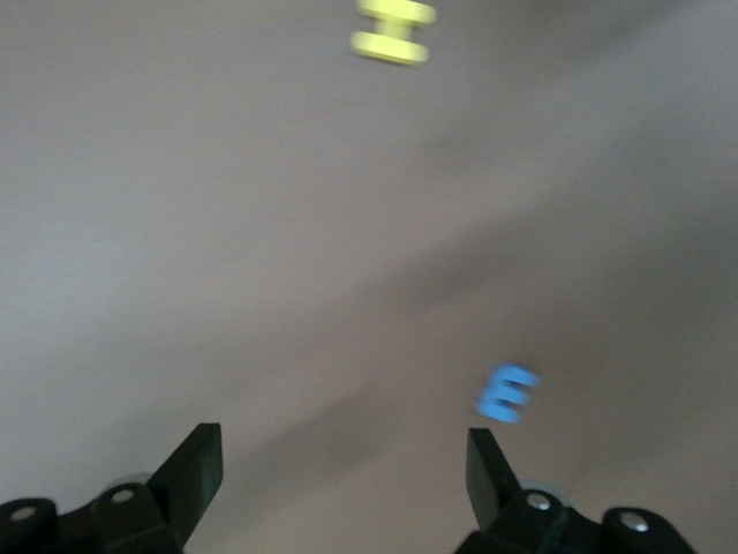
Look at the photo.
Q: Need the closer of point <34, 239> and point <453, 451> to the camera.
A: Point <34, 239>.
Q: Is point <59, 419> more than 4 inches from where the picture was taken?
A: Yes.
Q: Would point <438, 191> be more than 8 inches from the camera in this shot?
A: Yes.
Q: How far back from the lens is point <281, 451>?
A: 11.3 inches.
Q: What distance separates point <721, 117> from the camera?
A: 10.8 inches.
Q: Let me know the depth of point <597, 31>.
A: 10.1 inches.
